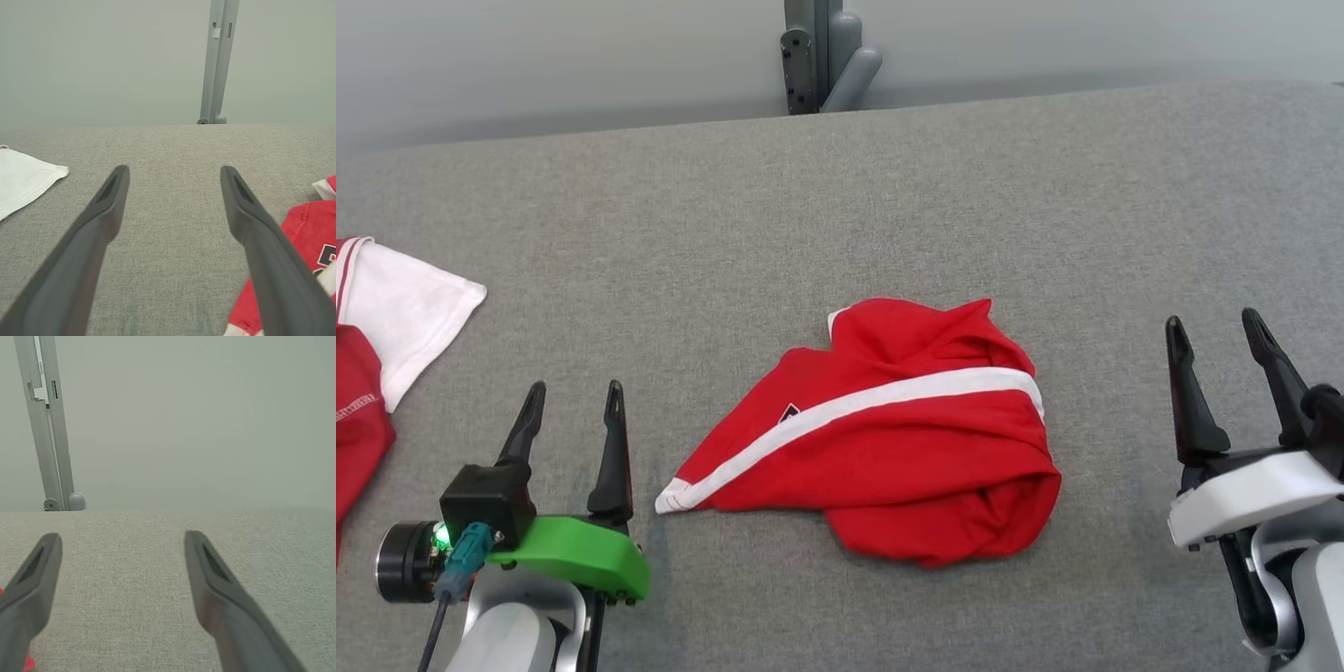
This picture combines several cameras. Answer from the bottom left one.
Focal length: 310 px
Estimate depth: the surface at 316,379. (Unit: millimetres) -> 674 mm
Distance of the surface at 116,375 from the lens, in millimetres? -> 627 mm
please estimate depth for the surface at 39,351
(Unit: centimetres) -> 58.6 cm
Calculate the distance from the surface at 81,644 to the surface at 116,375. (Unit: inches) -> 21.4 in
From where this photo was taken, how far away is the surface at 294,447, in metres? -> 0.738 m
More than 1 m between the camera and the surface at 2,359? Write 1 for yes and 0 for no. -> 0
